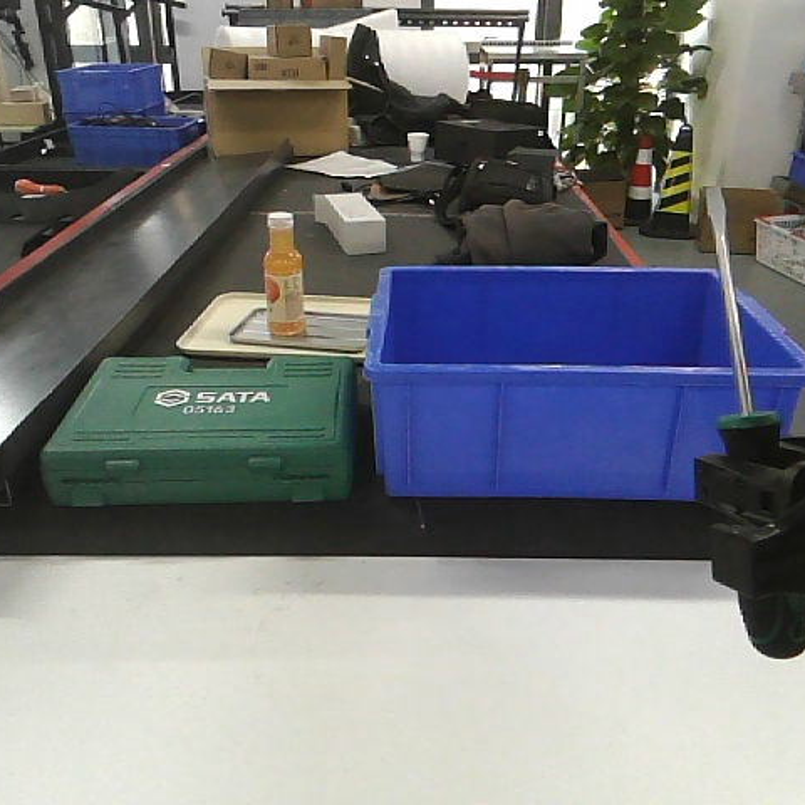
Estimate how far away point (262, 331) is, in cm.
138.7
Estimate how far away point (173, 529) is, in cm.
93.8
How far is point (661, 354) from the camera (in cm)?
120.1
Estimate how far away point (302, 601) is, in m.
0.864
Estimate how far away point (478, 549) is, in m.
0.922
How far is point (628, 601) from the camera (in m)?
0.862
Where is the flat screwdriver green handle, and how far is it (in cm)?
(773, 626), 36.0 cm
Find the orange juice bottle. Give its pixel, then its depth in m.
(282, 265), 1.330 m
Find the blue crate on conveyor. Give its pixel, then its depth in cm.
(145, 143), 299.4 cm
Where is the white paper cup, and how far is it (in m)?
(416, 141), 2.768 m
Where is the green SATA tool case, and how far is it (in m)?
(150, 430), 0.960 m
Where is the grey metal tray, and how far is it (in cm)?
(334, 331), 139.4 cm
